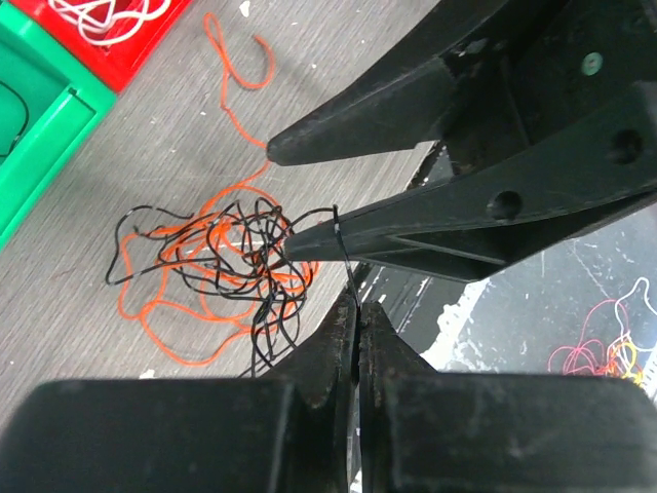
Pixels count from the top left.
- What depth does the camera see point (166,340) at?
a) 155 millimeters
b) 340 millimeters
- b
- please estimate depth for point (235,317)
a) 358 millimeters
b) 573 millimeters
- a
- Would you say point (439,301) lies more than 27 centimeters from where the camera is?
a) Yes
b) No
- a
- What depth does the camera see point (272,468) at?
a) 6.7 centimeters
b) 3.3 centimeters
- b
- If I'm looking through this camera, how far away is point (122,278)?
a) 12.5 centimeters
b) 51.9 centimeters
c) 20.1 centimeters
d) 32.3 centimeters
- d
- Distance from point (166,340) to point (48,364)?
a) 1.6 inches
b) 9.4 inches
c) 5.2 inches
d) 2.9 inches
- d
